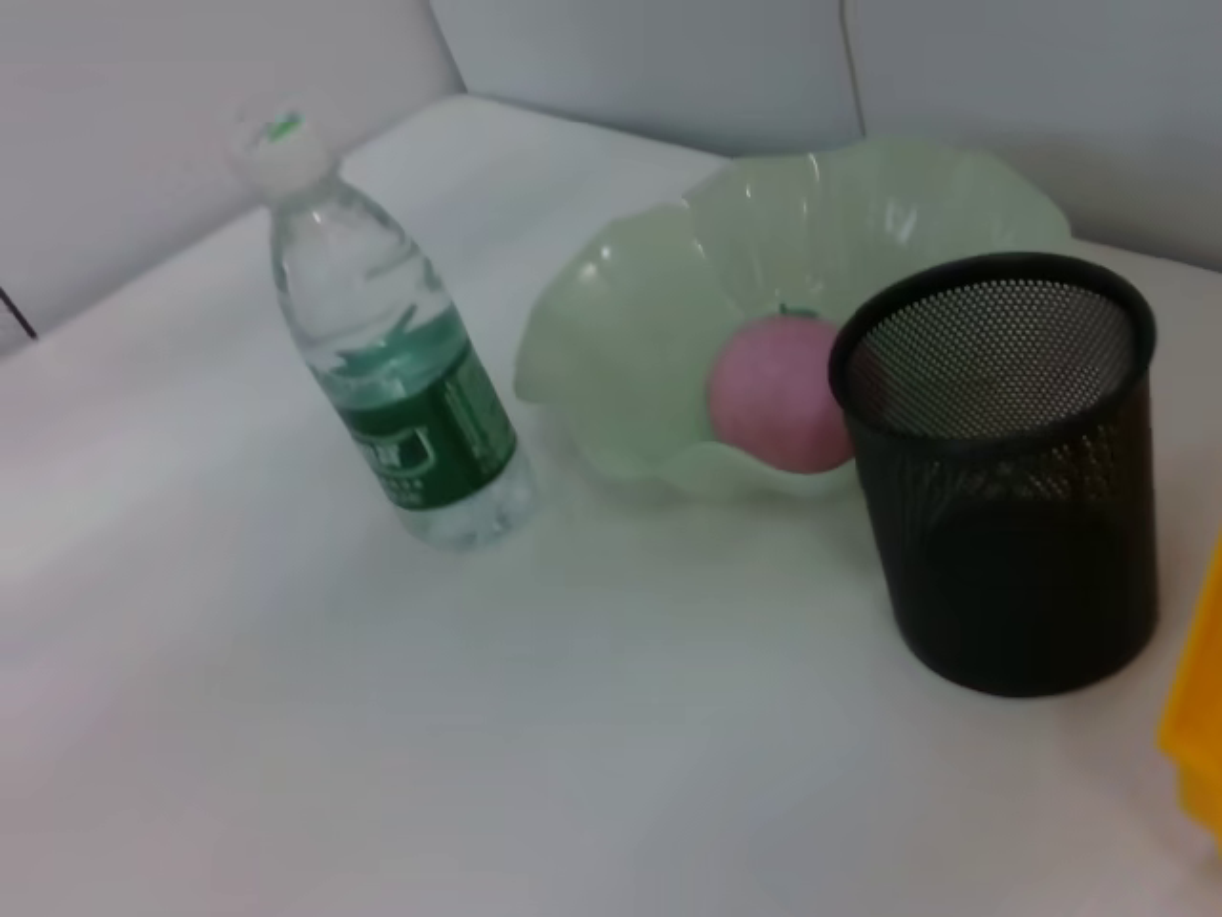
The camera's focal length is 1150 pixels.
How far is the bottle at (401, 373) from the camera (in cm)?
43.7
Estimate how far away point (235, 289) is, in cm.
75.1
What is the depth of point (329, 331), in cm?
41.1
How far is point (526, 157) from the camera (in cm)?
76.8
